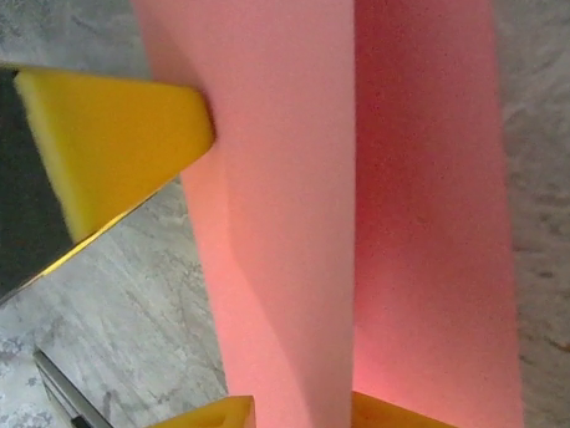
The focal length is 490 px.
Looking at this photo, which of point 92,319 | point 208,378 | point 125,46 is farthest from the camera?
point 92,319

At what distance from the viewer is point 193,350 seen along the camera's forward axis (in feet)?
0.582

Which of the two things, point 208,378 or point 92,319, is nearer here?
point 208,378

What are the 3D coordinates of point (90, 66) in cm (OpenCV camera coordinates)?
(-6.7, -5.1, 17.0)

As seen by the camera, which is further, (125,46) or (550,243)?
(125,46)

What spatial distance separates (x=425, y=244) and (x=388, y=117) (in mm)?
21

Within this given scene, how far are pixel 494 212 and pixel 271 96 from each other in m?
0.049

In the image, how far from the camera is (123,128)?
0.106 m

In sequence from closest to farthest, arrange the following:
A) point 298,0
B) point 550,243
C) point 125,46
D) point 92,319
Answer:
point 550,243, point 298,0, point 125,46, point 92,319

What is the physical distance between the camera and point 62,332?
0.402 m

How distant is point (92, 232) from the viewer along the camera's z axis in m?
0.104

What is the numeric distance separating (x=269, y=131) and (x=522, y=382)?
0.065 meters

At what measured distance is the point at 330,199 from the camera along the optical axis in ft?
0.301

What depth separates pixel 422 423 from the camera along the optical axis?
7.4 centimetres

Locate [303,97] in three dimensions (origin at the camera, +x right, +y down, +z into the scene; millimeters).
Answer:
(3, -21, 90)

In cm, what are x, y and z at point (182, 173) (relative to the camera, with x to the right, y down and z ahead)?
(-2.9, -1.1, 14.0)

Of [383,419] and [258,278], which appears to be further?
[258,278]

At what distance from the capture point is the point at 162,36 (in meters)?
0.124

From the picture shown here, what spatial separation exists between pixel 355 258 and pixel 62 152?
62mm

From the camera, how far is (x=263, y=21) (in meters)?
0.092

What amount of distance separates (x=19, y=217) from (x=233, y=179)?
0.047m

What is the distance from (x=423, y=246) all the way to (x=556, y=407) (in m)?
0.030

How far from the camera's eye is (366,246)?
0.090 metres
